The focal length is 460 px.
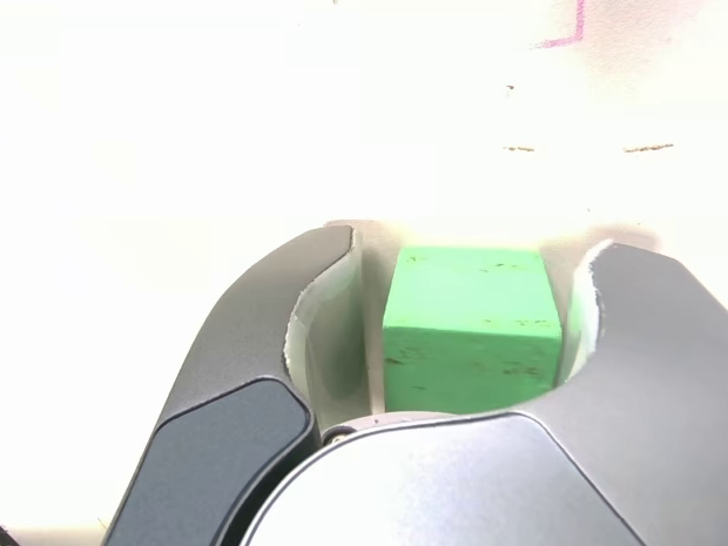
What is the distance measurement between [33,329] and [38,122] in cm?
9.8

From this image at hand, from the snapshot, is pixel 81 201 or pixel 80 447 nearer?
pixel 81 201

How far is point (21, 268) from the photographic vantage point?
0.17m

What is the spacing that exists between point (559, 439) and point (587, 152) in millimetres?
80

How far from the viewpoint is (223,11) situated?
113 mm

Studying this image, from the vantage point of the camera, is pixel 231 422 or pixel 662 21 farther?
pixel 662 21

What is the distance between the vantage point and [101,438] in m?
0.23

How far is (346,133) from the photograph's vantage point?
0.12 metres

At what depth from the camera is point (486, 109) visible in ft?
0.37

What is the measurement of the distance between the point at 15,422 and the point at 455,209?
253 mm

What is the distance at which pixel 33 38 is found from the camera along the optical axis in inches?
4.98

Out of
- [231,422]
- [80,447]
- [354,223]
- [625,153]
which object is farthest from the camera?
[80,447]

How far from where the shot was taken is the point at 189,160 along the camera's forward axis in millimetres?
136

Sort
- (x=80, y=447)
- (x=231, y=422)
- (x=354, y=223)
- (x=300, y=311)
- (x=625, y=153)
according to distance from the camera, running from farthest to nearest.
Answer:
(x=80, y=447)
(x=354, y=223)
(x=625, y=153)
(x=300, y=311)
(x=231, y=422)

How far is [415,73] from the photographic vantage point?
11.1 centimetres

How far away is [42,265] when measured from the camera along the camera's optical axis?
0.17 meters

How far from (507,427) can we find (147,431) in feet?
0.68

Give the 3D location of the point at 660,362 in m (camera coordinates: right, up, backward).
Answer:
(0.044, -0.013, -0.068)

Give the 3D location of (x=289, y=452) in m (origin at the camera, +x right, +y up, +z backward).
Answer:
(-0.010, -0.025, -0.063)

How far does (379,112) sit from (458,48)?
2.4cm

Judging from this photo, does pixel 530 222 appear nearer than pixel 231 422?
No

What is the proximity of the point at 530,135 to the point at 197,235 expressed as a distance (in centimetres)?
10.5

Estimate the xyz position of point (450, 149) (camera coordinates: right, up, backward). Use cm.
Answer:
(2.2, 3.2, -11.8)
